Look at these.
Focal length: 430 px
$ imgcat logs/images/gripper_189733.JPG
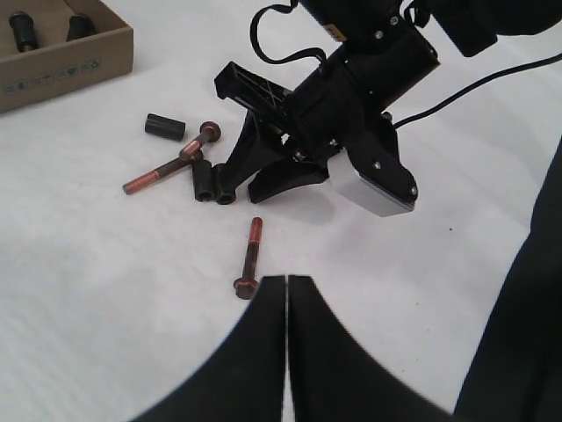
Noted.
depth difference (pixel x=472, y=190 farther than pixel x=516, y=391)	13 centimetres
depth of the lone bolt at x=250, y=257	36 centimetres
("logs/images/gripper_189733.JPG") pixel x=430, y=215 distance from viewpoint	46 centimetres
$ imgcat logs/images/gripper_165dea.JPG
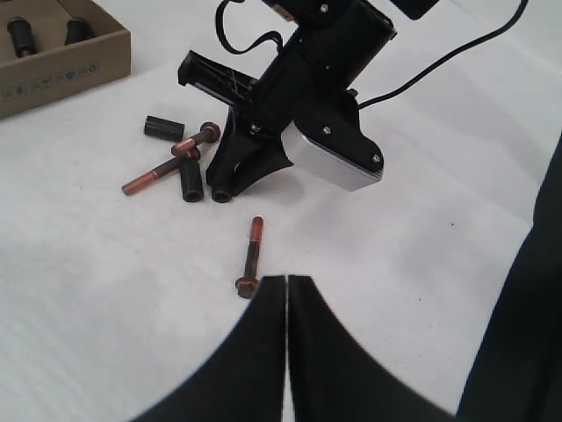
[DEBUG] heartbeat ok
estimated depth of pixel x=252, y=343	8 centimetres
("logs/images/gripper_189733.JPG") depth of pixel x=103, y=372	29 centimetres
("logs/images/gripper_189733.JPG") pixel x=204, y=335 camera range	33 centimetres
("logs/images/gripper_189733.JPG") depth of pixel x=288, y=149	34 centimetres
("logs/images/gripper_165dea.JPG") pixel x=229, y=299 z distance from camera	35 centimetres
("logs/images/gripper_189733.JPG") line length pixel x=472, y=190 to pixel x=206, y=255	32 centimetres
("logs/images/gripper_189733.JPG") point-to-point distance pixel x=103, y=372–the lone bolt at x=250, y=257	13 centimetres
